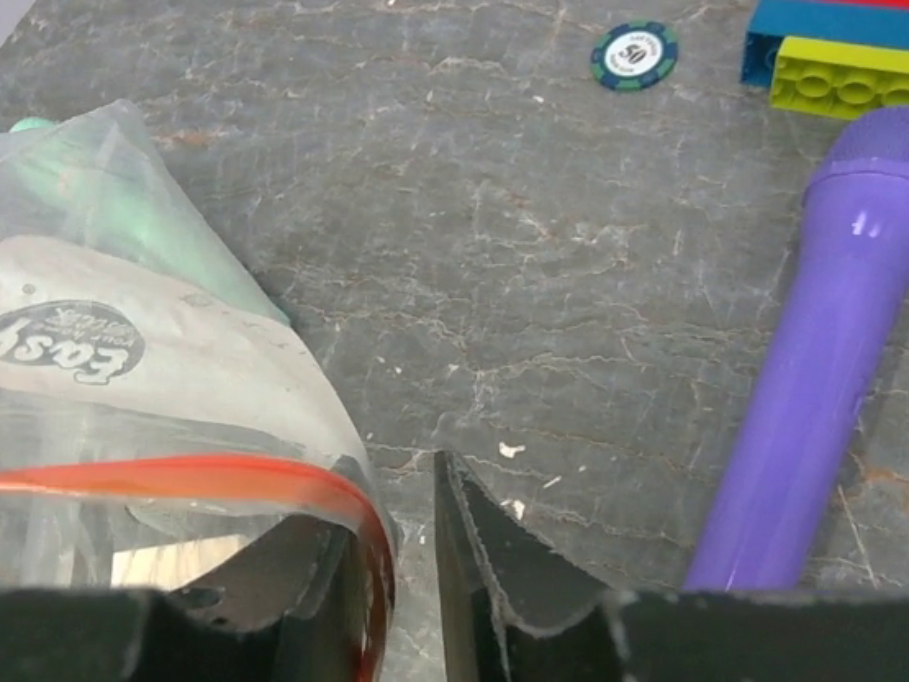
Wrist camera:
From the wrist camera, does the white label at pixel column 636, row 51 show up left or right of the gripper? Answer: right
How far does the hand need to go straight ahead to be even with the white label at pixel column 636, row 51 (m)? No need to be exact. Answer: 0.26
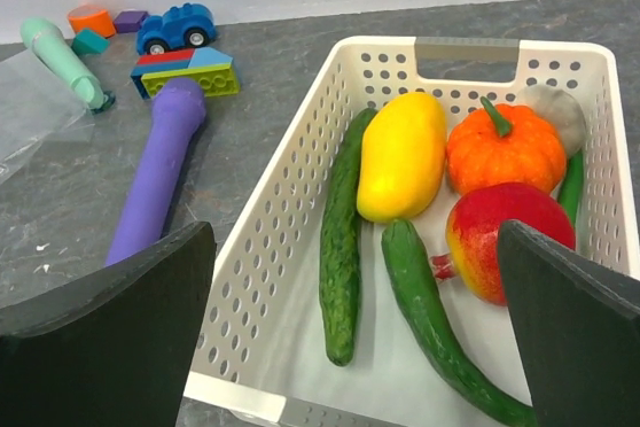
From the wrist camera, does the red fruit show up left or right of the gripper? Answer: right
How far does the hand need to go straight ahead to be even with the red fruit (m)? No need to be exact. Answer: 0.08
